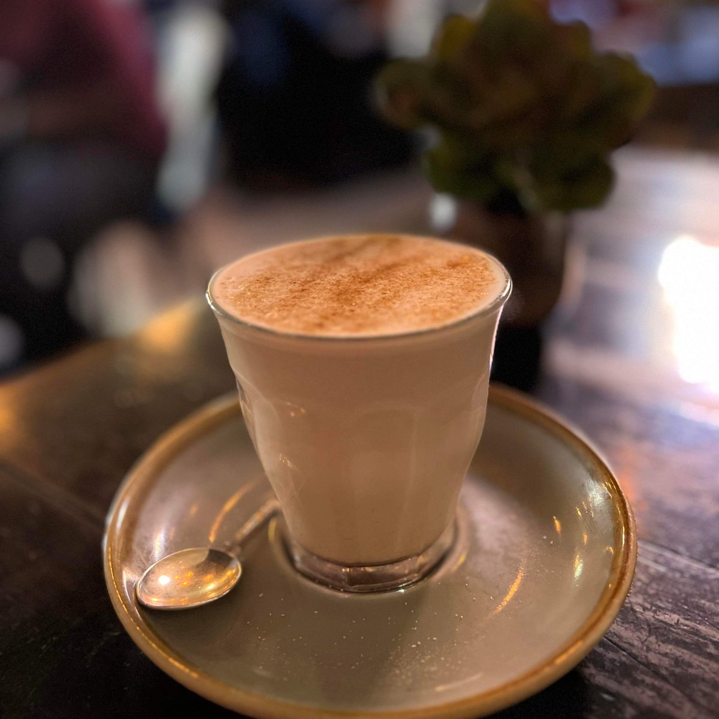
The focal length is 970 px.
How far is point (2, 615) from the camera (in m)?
0.28
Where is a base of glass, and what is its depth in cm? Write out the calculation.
Pixel: (371, 571)
Opposite edges: (298, 571), (438, 562)
Apparent span = sqrt((438 - 298)^2 + (571 - 562)^2) = 140 px
Actual span: about 4.3 cm
Depth = focal length * actual span / apparent span = 970 * 4.3 / 140 = 29.8 cm
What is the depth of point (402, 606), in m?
0.28
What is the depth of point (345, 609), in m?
0.28
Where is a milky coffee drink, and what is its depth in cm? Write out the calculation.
Pixel: (363, 387)
Opposite edges: (355, 237), (369, 582)
Apparent span = sqrt((369 - 355)^2 + (582 - 237)^2) = 345 px
Actual span: about 9.9 cm
Depth = focal length * actual span / apparent span = 970 * 9.9 / 345 = 27.8 cm
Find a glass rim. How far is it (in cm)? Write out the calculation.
Pixel: (366, 338)
Opposite edges: (218, 316), (507, 299)
Apparent span = sqrt((507 - 218)^2 + (316 - 299)^2) = 289 px
Actual span: about 7.7 cm
Depth = focal length * actual span / apparent span = 970 * 7.7 / 289 = 25.8 cm
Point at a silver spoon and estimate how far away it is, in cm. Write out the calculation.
Pixel: (197, 571)
Opposite edges: (144, 605), (277, 509)
Apparent span = sqrt((277 - 144)^2 + (605 - 509)^2) = 164 px
Actual span: about 4.8 cm
Depth = focal length * actual span / apparent span = 970 * 4.8 / 164 = 28.4 cm
